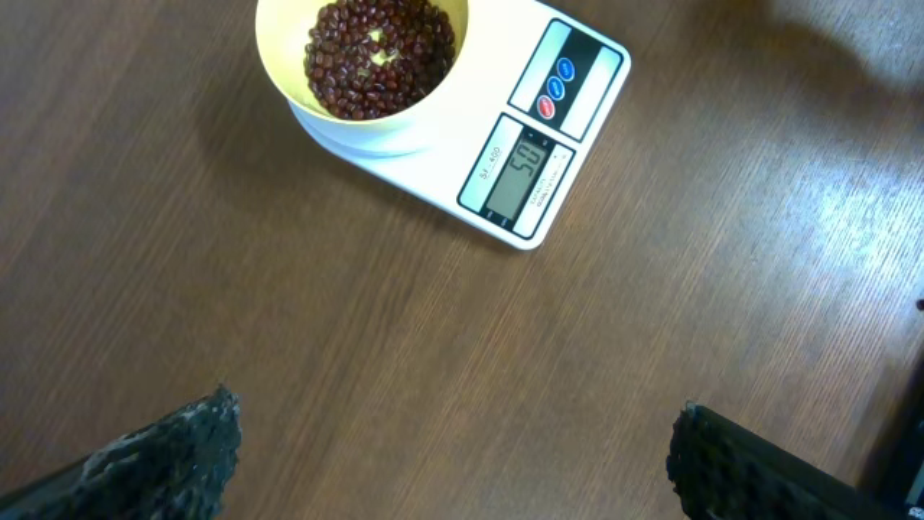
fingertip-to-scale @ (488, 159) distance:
0.233 m
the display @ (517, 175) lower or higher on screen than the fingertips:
higher
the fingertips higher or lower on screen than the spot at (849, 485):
higher
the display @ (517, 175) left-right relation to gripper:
right
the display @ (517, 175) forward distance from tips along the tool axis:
0.229 m
